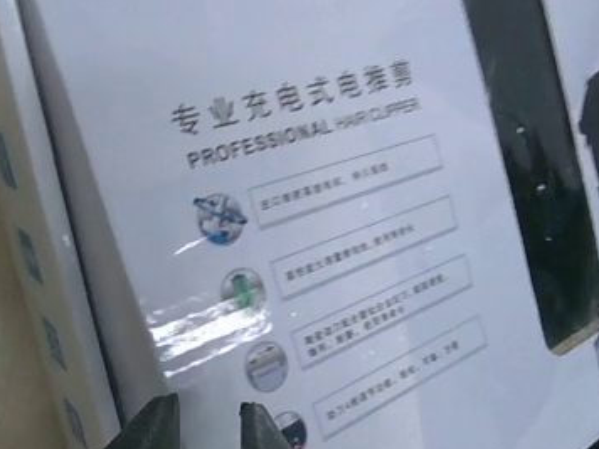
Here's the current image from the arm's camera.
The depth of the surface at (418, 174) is 21.1 cm.
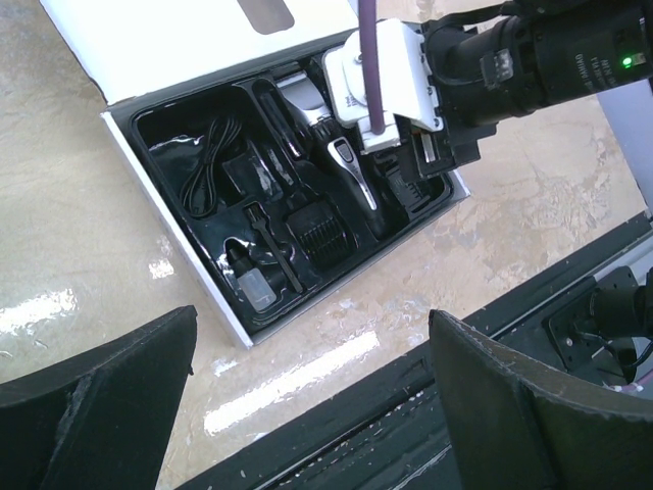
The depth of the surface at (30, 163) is 31.6 cm.
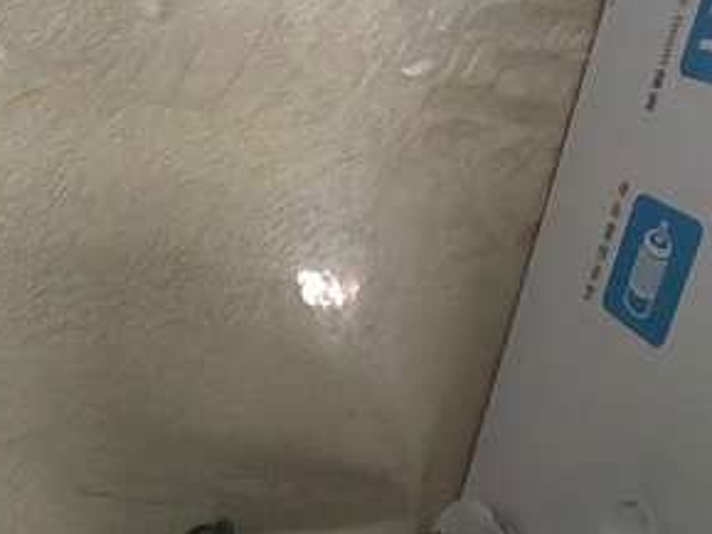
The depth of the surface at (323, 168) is 13.5 cm.
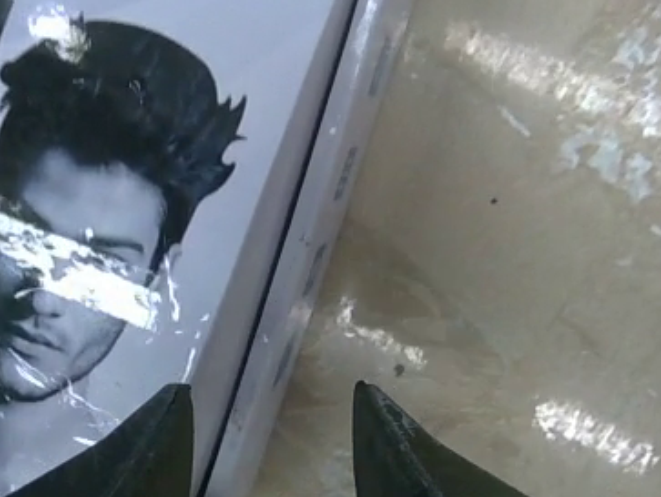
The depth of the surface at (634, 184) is 22.3 cm.
